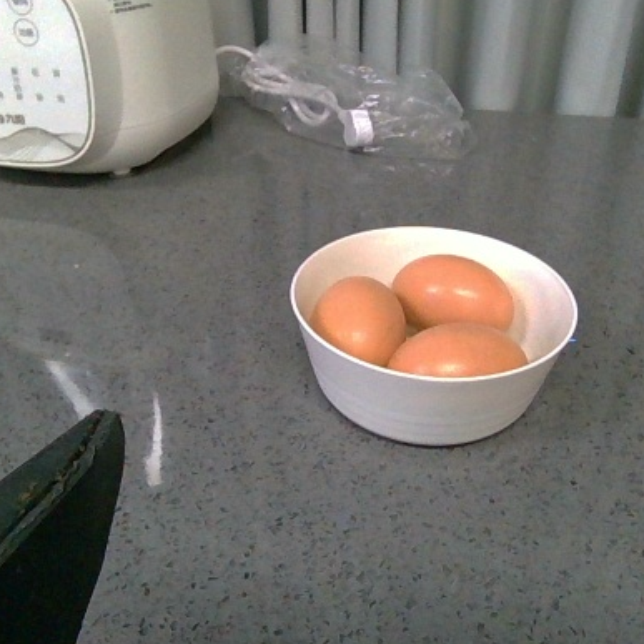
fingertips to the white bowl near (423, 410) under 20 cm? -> yes
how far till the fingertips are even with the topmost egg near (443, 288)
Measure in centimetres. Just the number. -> 17.8
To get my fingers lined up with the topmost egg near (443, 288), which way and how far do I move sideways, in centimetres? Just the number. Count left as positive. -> -4.3
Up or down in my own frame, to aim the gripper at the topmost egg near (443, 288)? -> down
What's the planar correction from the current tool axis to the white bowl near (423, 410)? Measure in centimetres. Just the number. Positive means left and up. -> [-2.6, -8.9]
